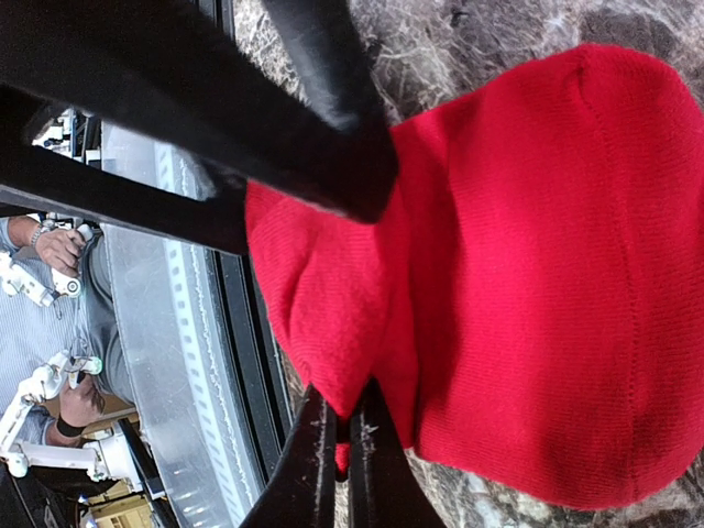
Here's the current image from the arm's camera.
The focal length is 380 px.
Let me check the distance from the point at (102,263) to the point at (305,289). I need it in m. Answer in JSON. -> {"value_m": 0.820}
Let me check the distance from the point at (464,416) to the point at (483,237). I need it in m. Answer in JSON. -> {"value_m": 0.038}
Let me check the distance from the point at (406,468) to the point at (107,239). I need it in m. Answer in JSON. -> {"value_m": 0.606}
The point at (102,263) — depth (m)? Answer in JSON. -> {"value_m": 0.712}
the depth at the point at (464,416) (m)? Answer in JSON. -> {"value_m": 0.073}
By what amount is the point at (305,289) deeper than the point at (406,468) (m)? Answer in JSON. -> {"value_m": 0.022}
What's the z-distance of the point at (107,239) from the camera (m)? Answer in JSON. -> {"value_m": 0.517}
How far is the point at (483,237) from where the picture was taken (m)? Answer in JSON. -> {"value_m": 0.067}
